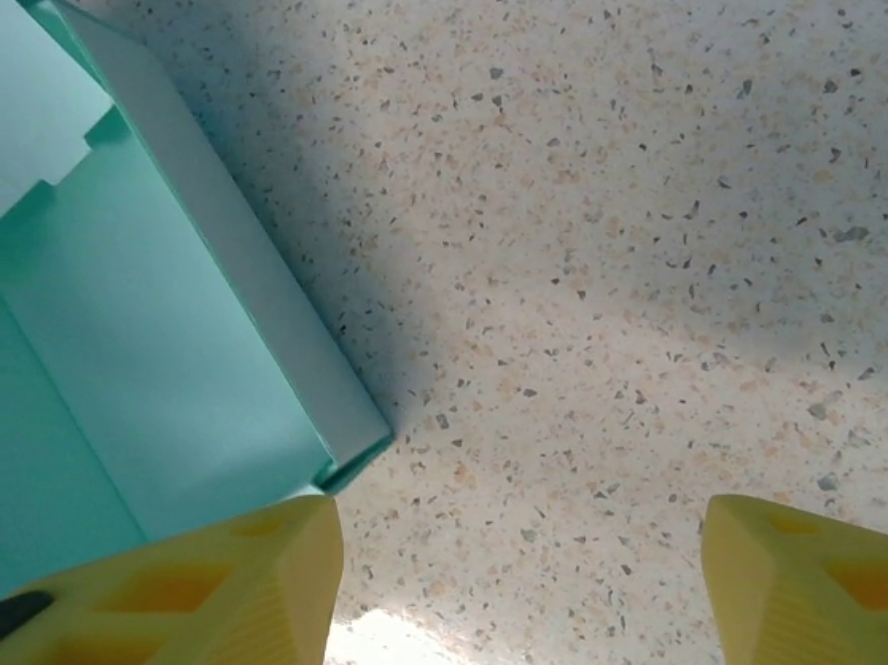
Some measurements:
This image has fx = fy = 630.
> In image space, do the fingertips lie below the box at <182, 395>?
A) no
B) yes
B
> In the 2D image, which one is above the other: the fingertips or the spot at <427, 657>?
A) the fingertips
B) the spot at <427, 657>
A
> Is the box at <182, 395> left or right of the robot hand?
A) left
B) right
A
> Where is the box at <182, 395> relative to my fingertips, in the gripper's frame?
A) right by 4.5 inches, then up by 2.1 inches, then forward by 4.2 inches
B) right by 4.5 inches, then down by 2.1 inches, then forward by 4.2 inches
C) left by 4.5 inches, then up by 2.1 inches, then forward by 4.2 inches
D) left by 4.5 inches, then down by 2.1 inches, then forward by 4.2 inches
D
